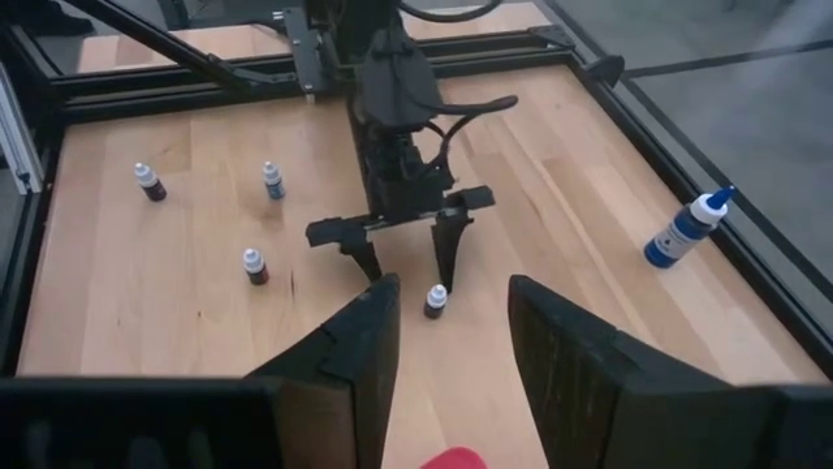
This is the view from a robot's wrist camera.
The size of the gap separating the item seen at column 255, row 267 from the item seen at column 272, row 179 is 3.7 inches.
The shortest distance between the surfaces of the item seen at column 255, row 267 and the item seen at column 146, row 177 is 5.8 inches.
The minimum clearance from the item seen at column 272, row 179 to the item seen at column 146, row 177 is 4.4 inches.
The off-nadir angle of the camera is 35°.
